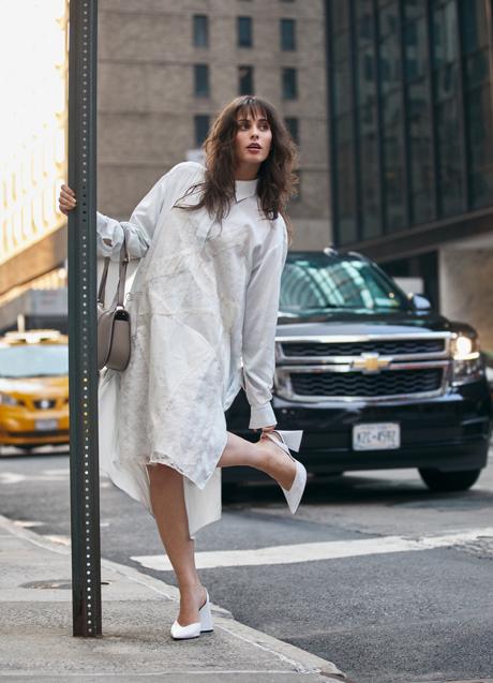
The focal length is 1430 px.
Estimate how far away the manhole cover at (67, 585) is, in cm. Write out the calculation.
Edges: (20, 584), (110, 584)
Actual span: about 37.2 cm
Apparent span = 110 - 20 = 90 px
Depth = focal length * actual span / apparent span = 1430 * 37.2 / 90 = 591.1 cm
